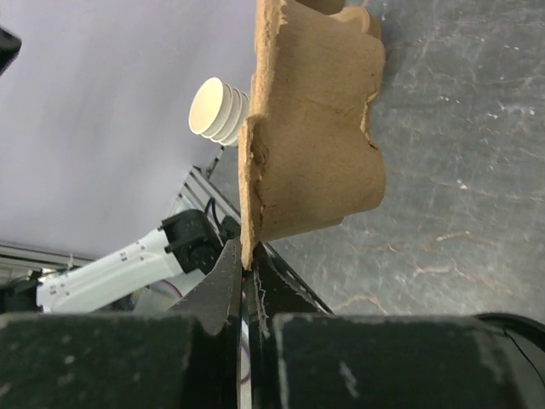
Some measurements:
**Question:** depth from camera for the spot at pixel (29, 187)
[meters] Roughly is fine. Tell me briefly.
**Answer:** From the lens, the spot at pixel (29, 187) is about 0.68 meters away.

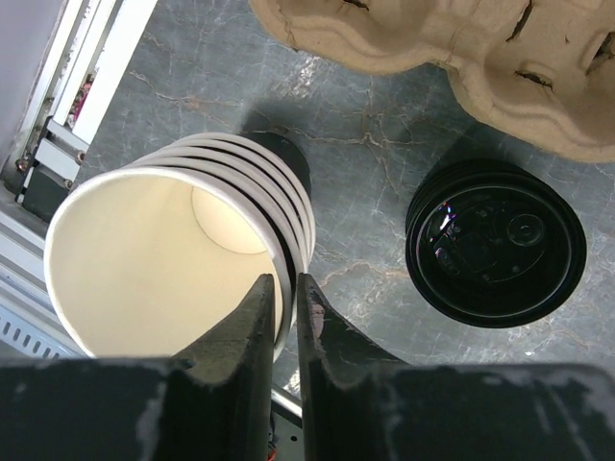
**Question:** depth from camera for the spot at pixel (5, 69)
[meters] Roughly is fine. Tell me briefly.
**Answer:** From the lens, the spot at pixel (5, 69) is about 0.31 meters away.

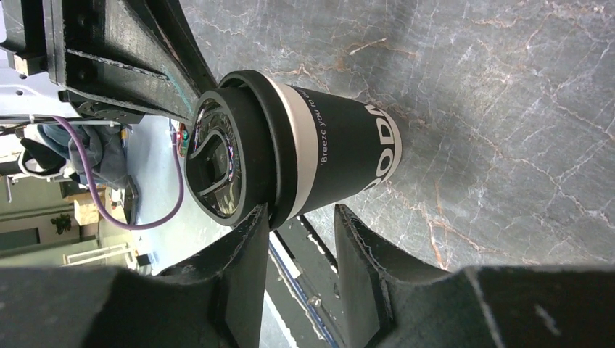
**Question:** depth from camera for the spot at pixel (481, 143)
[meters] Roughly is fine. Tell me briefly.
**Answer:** From the lens, the spot at pixel (481, 143) is about 0.18 meters away.

